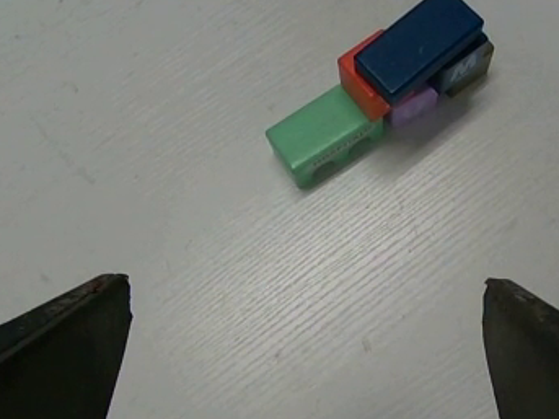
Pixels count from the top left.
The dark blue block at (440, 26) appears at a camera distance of 31.0 centimetres.
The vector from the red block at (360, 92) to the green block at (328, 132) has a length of 3.2 centimetres.
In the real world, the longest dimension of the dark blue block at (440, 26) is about 6.1 centimetres.
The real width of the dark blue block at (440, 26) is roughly 3.1 centimetres.
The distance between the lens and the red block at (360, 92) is 33.0 centimetres.
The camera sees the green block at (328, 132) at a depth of 35.1 centimetres.
